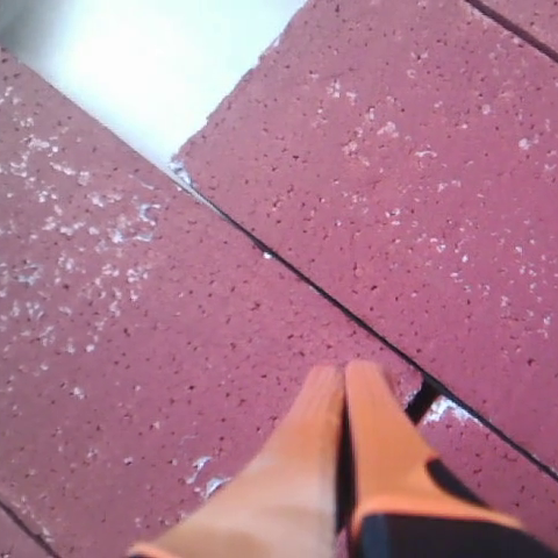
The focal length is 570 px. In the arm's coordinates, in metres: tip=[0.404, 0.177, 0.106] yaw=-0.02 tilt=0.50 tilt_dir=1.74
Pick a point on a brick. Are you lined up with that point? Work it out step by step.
Brick: pixel (510, 226)
Where the gripper would land: (367, 378)
Gap right in the picture ≈ 0.050 m
Gap up in the picture ≈ 0.053 m
Picture right, in the arm's axes = (cos(yaw), sin(yaw)) = (cos(-0.02), sin(-0.02)) = (1.000, -0.020)
Picture up, in the arm's axes = (-sin(yaw), cos(yaw)) = (0.020, 1.000)
Move = gap right × picture right + gap up × picture up = 0.050 × (1.000, -0.020) + 0.053 × (0.020, 1.000) = (0.051, 0.052) m
New position = tip + move = (0.404, 0.177) + (0.051, 0.052) = (0.455, 0.229) m
Length of the move = √(0.051² + 0.052²) = 0.073 m
Lined up (within 0.02 m)? 0.073 ≥ 0.02, so no
